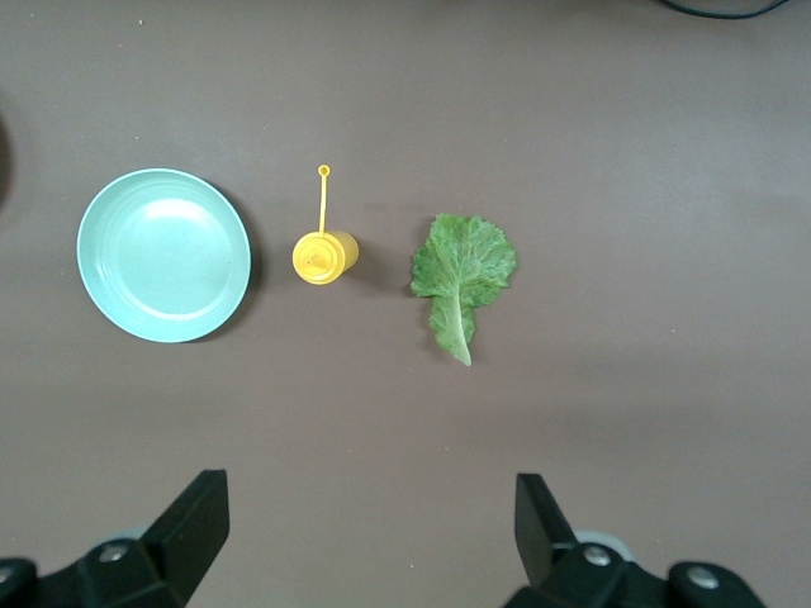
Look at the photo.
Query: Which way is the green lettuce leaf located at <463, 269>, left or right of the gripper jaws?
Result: right
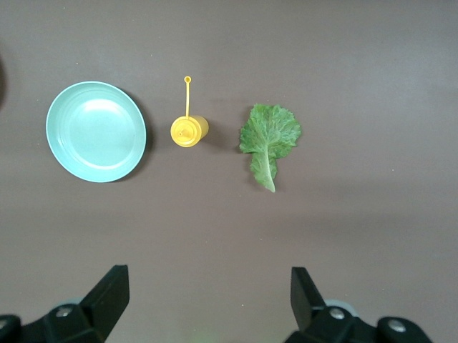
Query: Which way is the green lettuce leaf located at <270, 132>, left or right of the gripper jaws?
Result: right
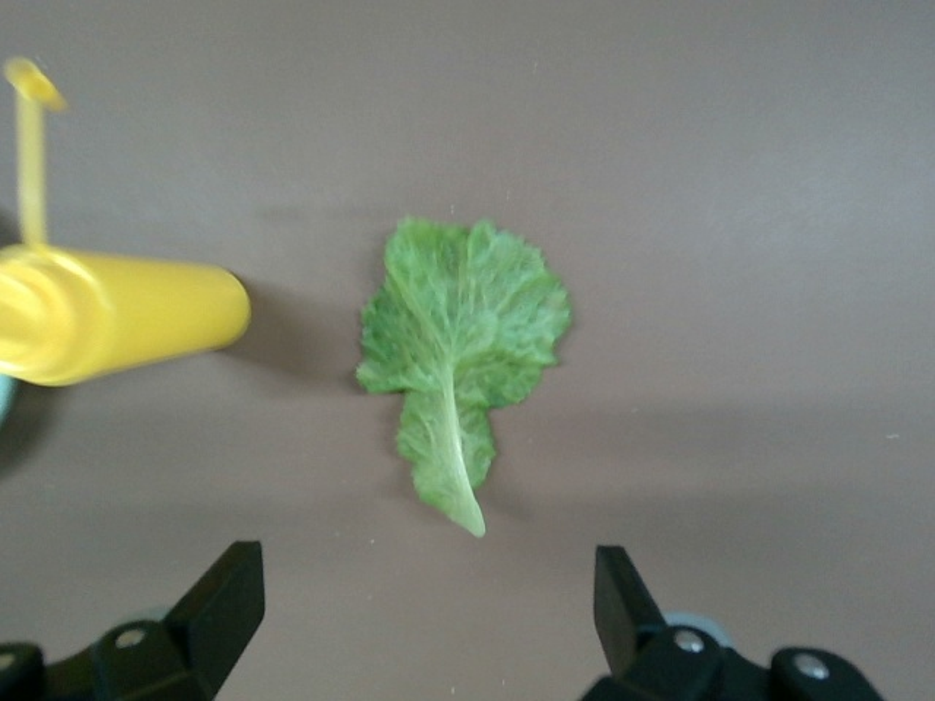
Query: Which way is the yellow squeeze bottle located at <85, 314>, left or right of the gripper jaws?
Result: left
